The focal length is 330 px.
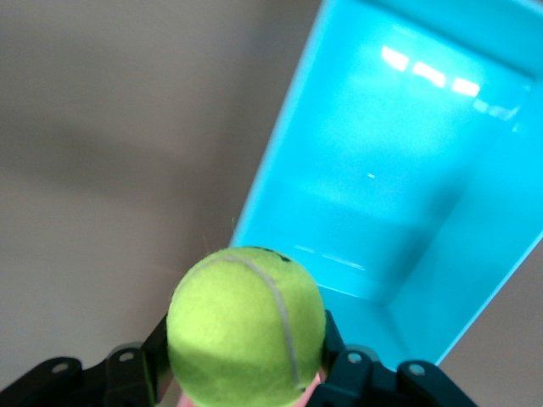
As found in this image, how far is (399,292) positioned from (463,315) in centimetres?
10.0

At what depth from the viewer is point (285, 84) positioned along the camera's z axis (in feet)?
1.017

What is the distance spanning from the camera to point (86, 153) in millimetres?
330

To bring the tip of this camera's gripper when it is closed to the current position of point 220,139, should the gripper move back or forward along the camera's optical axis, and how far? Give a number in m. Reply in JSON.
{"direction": "forward", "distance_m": 0.165}

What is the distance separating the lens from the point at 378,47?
301mm

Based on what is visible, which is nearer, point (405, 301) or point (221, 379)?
point (221, 379)

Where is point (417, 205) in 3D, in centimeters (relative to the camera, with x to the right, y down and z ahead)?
(16.1, 0.1, 36.6)

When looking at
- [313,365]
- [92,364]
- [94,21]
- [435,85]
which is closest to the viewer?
[313,365]

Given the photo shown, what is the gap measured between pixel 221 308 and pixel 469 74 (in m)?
0.328

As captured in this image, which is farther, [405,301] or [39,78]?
[405,301]

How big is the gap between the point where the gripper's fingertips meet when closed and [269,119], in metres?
0.214

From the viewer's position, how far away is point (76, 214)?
356mm

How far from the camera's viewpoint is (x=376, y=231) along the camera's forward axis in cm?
37.8

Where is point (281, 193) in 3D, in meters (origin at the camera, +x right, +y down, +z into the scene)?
(0.008, -0.012, 0.356)

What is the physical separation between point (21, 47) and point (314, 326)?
346 millimetres

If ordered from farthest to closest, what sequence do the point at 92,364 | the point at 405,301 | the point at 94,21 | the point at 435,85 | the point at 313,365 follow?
the point at 92,364 > the point at 405,301 > the point at 435,85 > the point at 94,21 > the point at 313,365

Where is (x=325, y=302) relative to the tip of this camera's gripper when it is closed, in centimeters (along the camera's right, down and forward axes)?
(7.2, 5.6, 22.4)

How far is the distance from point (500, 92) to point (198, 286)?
34.8 centimetres

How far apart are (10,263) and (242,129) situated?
1.031 ft

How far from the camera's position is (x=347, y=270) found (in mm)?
399

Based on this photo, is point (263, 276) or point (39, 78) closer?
point (263, 276)

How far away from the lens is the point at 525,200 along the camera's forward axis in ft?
0.945

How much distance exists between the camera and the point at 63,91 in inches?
12.02

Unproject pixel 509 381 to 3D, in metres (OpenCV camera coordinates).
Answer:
(0.352, 0.264, 0.486)

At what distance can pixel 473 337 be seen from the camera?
17.66 inches

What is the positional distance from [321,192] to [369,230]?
0.245ft

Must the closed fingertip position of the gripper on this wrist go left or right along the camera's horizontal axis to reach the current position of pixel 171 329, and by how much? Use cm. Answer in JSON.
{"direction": "left", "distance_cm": 2.7}
